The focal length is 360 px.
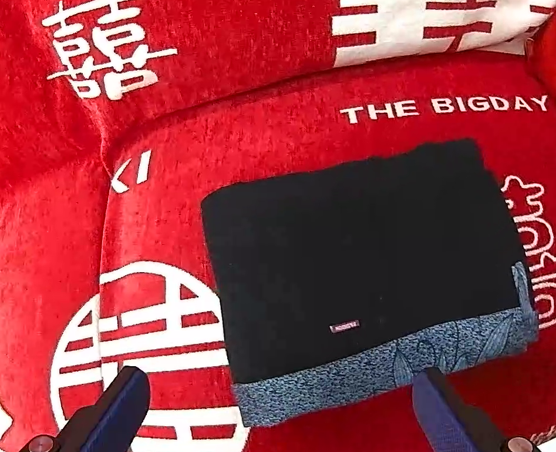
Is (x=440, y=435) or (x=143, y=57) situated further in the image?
(x=143, y=57)

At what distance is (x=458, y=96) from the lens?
0.386 m

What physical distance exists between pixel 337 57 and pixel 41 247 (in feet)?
1.432

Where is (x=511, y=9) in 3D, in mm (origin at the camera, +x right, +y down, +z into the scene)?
(291, -289, 328)

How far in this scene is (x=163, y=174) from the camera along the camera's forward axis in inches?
16.20

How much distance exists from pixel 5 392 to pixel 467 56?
0.756 m

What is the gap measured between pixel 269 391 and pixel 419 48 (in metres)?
0.402

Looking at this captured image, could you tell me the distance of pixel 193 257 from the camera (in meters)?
0.358

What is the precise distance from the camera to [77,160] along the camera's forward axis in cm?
44.9

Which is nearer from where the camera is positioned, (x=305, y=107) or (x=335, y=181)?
(x=335, y=181)

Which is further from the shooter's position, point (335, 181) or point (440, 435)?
point (335, 181)

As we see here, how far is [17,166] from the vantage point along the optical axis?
40.9cm

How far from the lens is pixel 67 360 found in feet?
1.117

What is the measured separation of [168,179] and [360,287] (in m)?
0.258

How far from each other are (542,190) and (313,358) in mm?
310

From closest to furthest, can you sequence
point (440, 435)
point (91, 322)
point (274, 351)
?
point (440, 435)
point (274, 351)
point (91, 322)

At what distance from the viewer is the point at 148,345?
1.088 feet

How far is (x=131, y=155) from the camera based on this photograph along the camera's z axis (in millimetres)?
445

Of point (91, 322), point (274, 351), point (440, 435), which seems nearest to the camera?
point (440, 435)

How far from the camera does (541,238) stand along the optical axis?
301mm

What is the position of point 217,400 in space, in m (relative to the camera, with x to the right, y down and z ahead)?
(-0.055, 0.155, 0.294)

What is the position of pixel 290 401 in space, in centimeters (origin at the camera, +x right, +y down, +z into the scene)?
(0.9, 12.3, 23.2)

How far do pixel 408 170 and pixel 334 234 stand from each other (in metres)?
0.085
